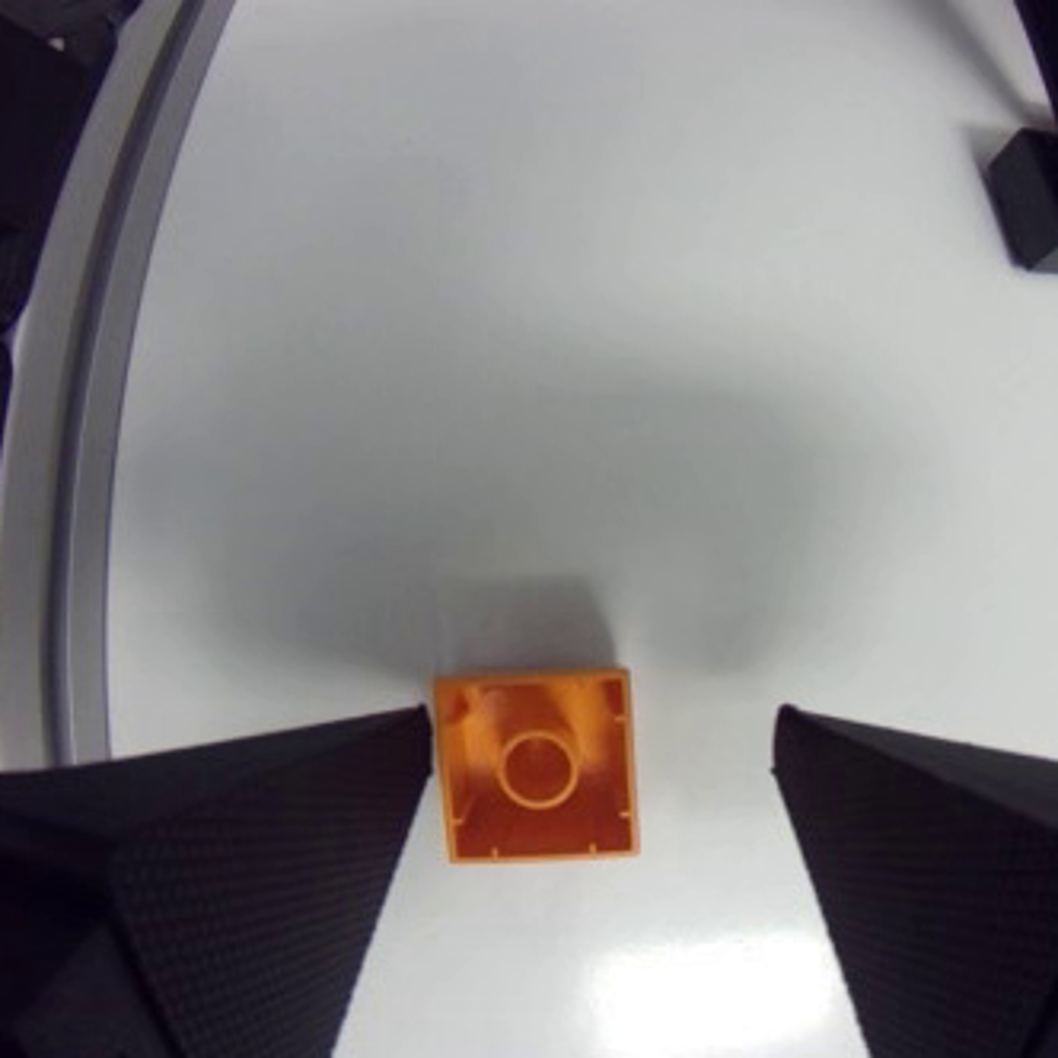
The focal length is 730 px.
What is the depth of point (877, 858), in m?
0.075
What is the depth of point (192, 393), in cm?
13.8
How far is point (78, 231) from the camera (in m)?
0.110
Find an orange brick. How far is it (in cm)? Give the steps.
Position in the image: (536, 766)
Endpoints: (437, 771), (631, 762)
Span in pixels = √((631 - 437)² + (771 - 762)²) = 194 px
Actual span ≈ 3.2 cm
Distance = focal length × actual span / span in pixels = 730 × 3.2 / 194 = 12.0 cm
